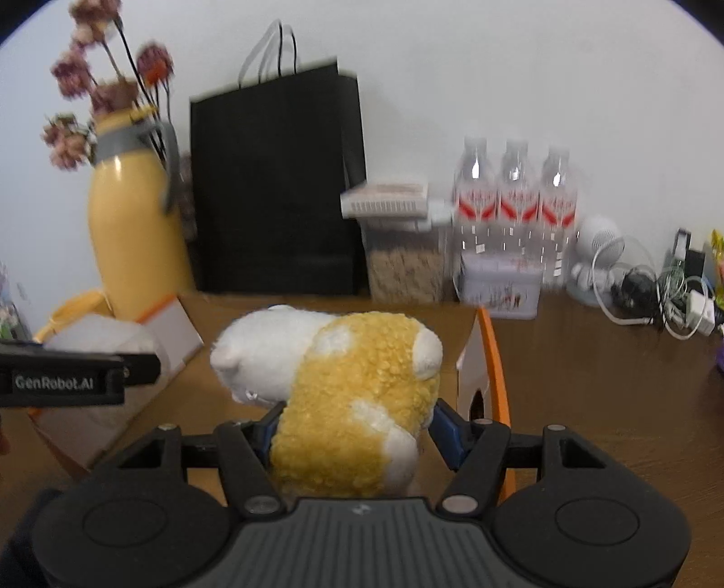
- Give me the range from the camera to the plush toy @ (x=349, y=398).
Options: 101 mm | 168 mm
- 101 mm
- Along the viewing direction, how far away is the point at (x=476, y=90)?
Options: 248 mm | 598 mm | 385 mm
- 385 mm
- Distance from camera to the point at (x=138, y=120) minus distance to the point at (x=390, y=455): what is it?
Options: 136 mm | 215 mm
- 215 mm
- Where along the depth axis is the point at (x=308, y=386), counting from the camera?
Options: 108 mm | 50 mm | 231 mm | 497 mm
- 108 mm
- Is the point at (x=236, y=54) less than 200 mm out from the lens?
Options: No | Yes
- No
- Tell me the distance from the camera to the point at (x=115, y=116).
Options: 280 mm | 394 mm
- 280 mm
